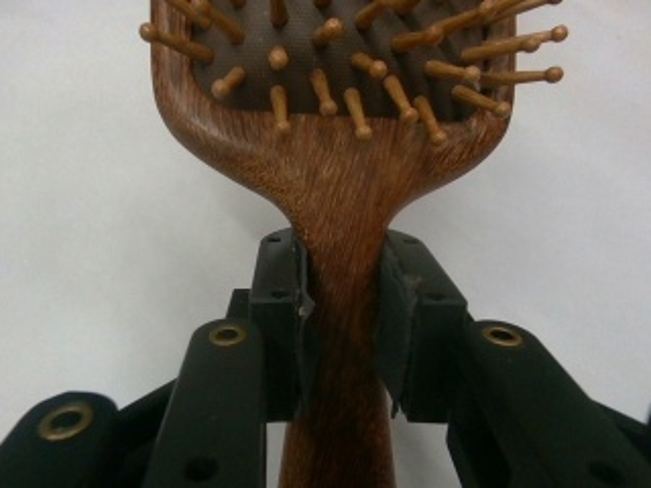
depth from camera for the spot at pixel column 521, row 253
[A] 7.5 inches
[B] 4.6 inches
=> [A] 7.5 inches
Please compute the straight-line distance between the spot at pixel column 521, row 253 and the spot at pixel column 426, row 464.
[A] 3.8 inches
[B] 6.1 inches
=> [A] 3.8 inches
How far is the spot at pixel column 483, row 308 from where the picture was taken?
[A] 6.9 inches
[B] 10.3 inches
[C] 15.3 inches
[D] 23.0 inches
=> [A] 6.9 inches
